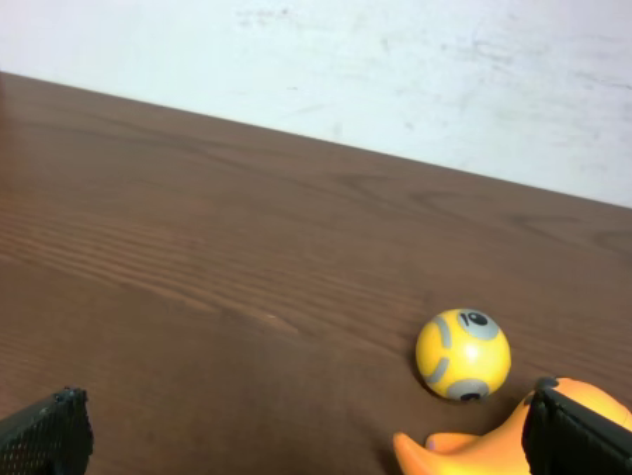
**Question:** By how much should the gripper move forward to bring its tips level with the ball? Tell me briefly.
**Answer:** Roughly 5.8 inches.

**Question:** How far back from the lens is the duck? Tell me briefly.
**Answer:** 8.4 inches or so.

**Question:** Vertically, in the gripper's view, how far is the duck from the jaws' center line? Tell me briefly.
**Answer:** The duck is 4.1 inches down.

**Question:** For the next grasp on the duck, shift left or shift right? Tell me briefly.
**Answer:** Right for the duck.

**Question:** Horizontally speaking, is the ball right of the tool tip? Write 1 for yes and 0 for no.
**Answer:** 1

